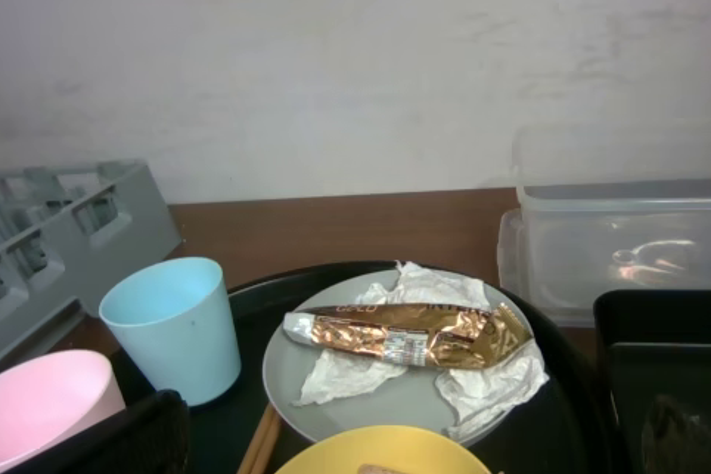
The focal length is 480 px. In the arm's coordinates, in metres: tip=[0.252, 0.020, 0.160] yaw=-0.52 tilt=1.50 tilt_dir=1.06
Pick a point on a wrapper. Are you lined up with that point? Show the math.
Wrapper: at (404, 335)
Where the gripper would land if lowered straight down: below the picture
Gap right in the picture ≈ -0.023 m
Gap up in the picture ≈ 0.189 m
Picture right, in the arm's axes = (cos(yaw), sin(yaw)) = (cos(-0.52), sin(-0.52)) = (0.868, -0.497)
Picture up, in the arm's axes = (-sin(yaw), cos(yaw)) = (0.497, 0.868)
Move = gap right × picture right + gap up × picture up = -0.023 × (0.868, -0.497) + 0.189 × (0.497, 0.868) = (0.074, 0.175) m
Goal = tip + move = (0.252, 0.020) + (0.074, 0.175) = (0.326, 0.195) m
Distance to move = √(0.074² + 0.175²) = 0.190 m
Lined up (within 0.02 m)? 0.190 ≥ 0.02, so no
